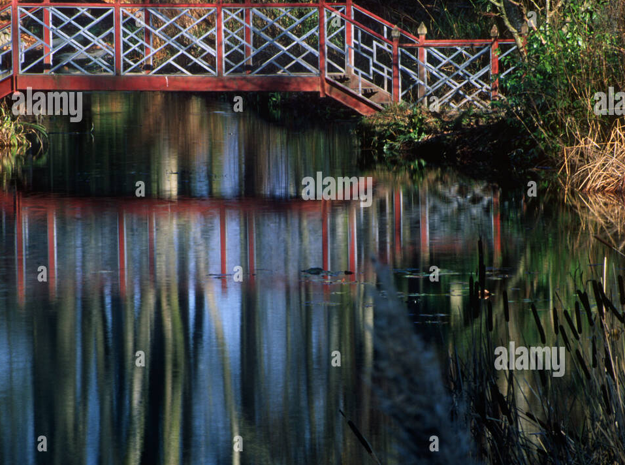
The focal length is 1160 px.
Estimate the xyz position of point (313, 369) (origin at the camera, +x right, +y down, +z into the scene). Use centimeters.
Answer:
(1, 73, 615)

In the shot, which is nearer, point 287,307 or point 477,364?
point 477,364

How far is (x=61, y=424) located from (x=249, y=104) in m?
20.0

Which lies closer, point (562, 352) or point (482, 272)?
point (482, 272)

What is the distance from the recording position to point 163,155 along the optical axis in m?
16.5

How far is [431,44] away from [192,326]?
1096 cm

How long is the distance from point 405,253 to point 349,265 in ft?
2.16

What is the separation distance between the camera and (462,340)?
6608 mm

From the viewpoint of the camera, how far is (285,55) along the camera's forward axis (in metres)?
23.7

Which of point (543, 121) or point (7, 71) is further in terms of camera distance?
point (7, 71)

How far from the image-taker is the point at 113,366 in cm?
625

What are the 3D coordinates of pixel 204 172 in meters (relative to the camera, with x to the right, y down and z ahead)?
(-1.35, -0.75, 14.57)

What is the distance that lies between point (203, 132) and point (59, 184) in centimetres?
629

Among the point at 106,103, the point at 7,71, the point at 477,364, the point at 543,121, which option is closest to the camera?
the point at 477,364

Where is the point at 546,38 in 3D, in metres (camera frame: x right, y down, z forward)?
(2.86, -2.37, 14.06)

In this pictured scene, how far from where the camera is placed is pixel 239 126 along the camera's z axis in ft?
68.4

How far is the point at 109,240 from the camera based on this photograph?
10072 mm

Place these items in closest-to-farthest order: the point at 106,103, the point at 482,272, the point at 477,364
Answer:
the point at 482,272, the point at 477,364, the point at 106,103

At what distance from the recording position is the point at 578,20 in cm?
1394

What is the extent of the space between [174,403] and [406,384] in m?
3.19

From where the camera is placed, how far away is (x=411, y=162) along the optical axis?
15567 millimetres

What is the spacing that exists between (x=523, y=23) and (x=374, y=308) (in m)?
12.5

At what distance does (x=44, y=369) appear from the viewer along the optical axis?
620cm
